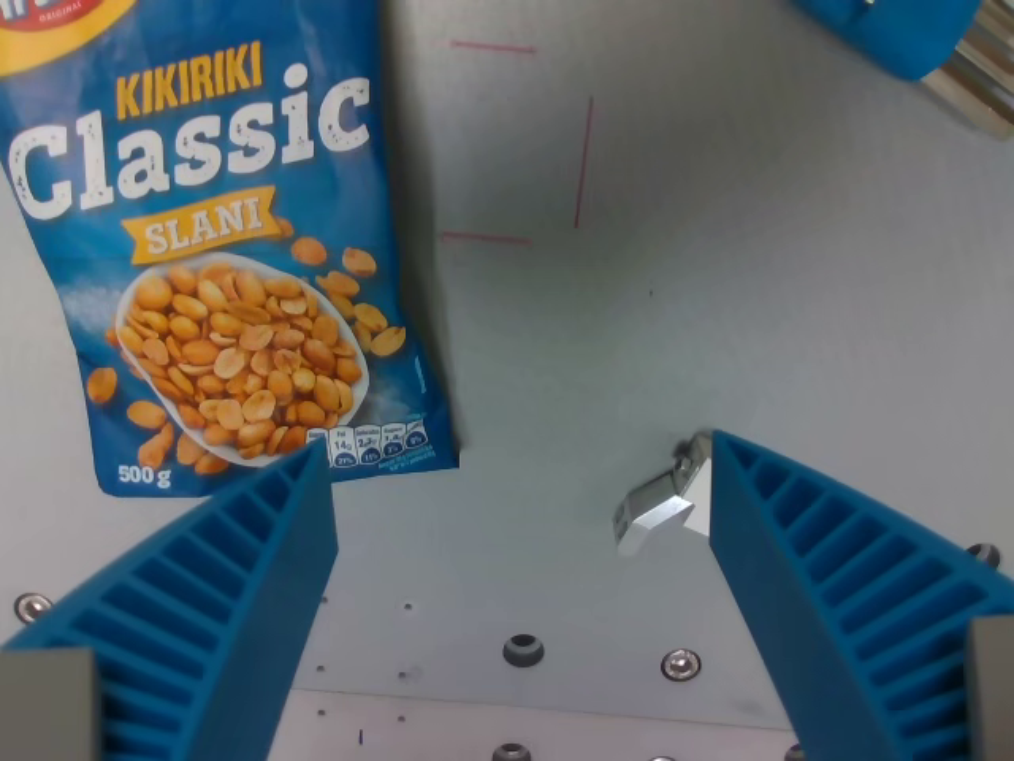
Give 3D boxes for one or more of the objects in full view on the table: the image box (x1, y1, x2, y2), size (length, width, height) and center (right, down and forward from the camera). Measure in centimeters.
small silver metal part: [613, 431, 711, 556], [5.6, 2.6, 2.1], [6.6, 4.8, 38.6] cm

